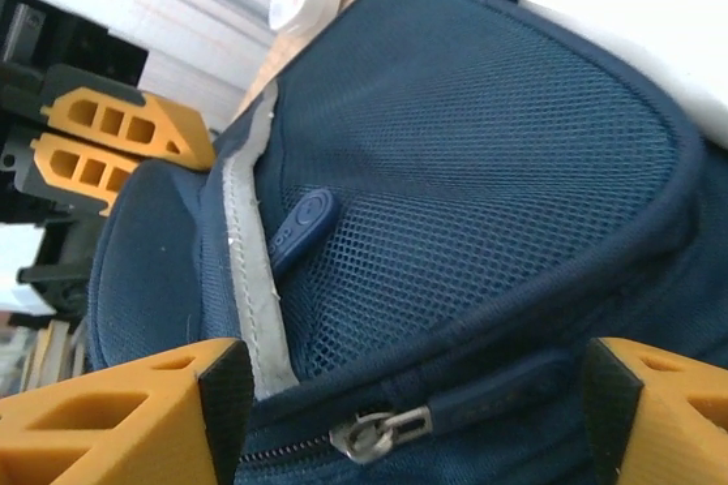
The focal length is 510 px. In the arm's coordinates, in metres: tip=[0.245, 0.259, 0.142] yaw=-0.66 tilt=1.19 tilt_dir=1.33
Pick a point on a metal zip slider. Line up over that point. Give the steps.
Metal zip slider: at (365, 440)
Spot straight below the gripper: (450, 377)
Gap right in the image ≈ -0.018 m
Gap up in the image ≈ -0.011 m
Image right, in the arm's axes = (cos(yaw), sin(yaw)) = (cos(-0.66), sin(-0.66)) = (0.790, -0.613)
Image up, in the arm's axes = (-sin(yaw), cos(yaw)) = (0.613, 0.790)
Move = gap right · image right + gap up · image up = -0.018 · (0.790, -0.613) + (-0.011) · (0.613, 0.790) = (-0.021, 0.002) m
Target = tip + move = (0.245, 0.259) + (-0.021, 0.002) = (0.224, 0.261) m
Distance to move = √((-0.021)² + 0.002²) = 0.021 m
Lined up to begin with (within 0.02 m)? 0.021 ≥ 0.02, so no
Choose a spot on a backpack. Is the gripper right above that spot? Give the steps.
Backpack: at (458, 196)
Spot straight below the gripper: (450, 377)
Gap right in the image ≈ -0.001 m
Gap up in the image ≈ 0.044 m
Image right, in the arm's axes = (cos(yaw), sin(yaw)) = (cos(-0.66), sin(-0.66)) = (0.790, -0.613)
Image up, in the arm's axes = (-sin(yaw), cos(yaw)) = (0.613, 0.790)
Move = gap right · image right + gap up · image up = -0.001 · (0.790, -0.613) + 0.044 · (0.613, 0.790) = (0.026, 0.035) m
Target = tip + move = (0.245, 0.259) + (0.026, 0.035) = (0.271, 0.294) m
Distance to move = √(0.026² + 0.035²) = 0.044 m
Lined up (within 0.02 m)? 0.044 ≥ 0.02, so no
